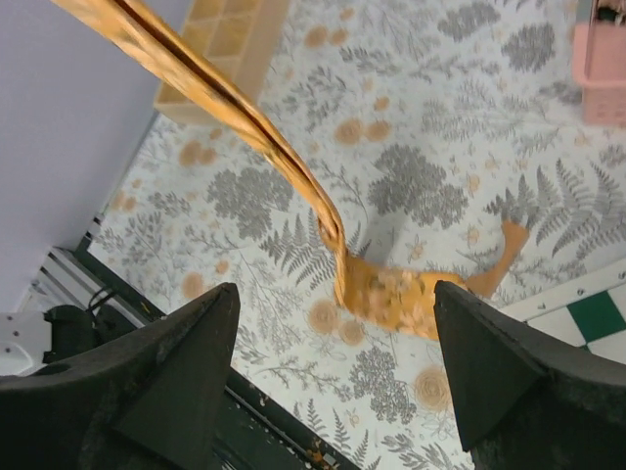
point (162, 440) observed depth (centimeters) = 9
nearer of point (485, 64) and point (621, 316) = point (621, 316)
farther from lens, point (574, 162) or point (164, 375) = point (574, 162)
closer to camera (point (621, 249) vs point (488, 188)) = point (621, 249)
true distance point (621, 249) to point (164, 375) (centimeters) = 42
